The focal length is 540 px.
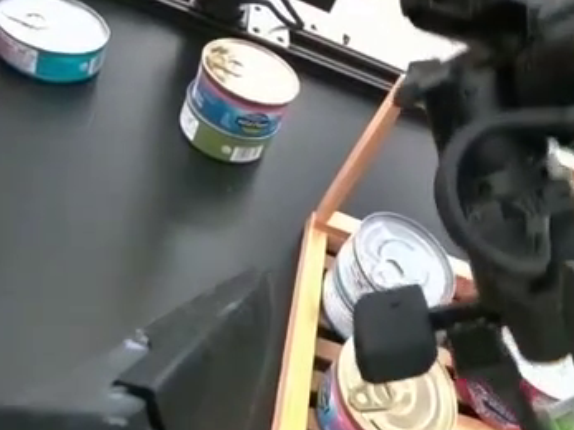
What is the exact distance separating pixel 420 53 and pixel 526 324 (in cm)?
69.4

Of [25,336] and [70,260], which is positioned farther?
[70,260]

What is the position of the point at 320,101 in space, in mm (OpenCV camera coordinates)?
(40, -135, 636)

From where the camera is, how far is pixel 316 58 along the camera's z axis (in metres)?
0.682

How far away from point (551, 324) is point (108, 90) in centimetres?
42.9

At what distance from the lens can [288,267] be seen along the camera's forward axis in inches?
17.48

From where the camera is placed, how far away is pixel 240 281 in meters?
0.100

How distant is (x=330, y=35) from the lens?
0.739 meters

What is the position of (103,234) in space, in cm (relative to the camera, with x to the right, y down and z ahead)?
(-12.9, 1.3, 40.0)

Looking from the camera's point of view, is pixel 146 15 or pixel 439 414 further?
pixel 146 15

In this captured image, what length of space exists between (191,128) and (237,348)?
0.416 metres

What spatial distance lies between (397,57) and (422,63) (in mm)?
511

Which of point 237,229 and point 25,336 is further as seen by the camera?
point 237,229

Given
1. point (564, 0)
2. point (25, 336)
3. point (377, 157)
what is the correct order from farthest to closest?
point (377, 157), point (25, 336), point (564, 0)

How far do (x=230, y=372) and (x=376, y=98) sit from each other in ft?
2.115

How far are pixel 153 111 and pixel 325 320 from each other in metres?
0.249

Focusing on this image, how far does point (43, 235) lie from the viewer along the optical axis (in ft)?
1.254

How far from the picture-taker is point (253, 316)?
0.095 meters

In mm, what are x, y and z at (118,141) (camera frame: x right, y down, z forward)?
(-138, -62, 466)

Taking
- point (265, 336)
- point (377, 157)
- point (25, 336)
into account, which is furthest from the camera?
point (377, 157)

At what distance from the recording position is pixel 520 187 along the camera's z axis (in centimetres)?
23.8

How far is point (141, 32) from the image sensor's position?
584mm

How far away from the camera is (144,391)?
6.4cm
